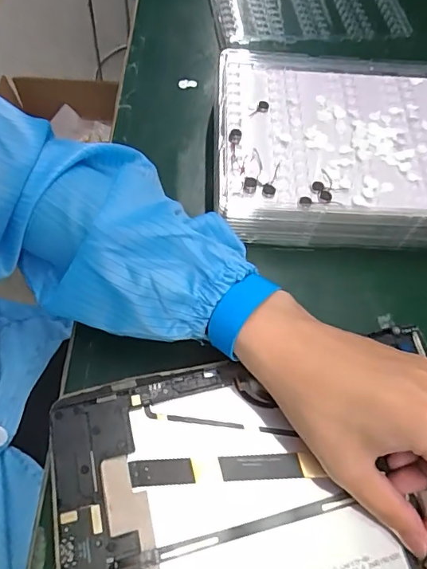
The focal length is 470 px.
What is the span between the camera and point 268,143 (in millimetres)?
364

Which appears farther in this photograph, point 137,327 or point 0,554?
point 0,554

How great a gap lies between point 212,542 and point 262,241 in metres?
0.204

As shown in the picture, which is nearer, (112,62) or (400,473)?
(400,473)

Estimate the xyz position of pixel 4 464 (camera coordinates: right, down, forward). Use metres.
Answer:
(-0.172, 0.147, 0.390)

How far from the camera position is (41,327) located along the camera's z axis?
473 mm

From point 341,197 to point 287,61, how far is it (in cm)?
15.7

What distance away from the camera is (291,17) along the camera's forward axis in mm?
506

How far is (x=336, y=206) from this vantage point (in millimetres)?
343

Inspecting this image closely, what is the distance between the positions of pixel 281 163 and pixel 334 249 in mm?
80

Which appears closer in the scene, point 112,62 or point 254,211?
point 254,211

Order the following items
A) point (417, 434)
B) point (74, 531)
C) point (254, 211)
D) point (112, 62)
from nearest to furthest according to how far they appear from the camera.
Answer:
1. point (417, 434)
2. point (74, 531)
3. point (254, 211)
4. point (112, 62)

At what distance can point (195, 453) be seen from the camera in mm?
276

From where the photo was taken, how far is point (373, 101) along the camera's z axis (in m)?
0.392

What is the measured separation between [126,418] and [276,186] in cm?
19.5

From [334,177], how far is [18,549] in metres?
0.393

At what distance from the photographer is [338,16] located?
0.520 m

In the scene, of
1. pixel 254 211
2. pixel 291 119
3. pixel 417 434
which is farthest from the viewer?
pixel 291 119

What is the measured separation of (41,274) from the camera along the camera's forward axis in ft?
1.198

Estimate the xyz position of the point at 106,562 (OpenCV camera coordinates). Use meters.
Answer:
(-0.055, 0.142, 0.247)

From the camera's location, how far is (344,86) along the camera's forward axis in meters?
0.402

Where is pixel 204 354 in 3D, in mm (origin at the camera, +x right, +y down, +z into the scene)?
(-6, 45, 306)

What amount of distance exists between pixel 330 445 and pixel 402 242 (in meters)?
0.190
